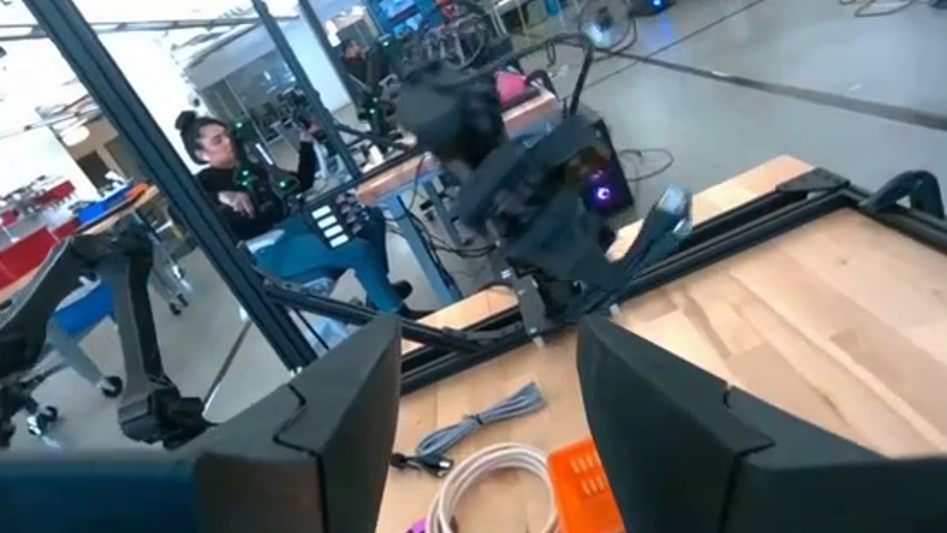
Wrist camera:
Along the gripper's own axes, the orange basket seen at (x=592, y=526) is offset from the fingertips by 99 mm to the right, 285 mm down and 215 mm forward.
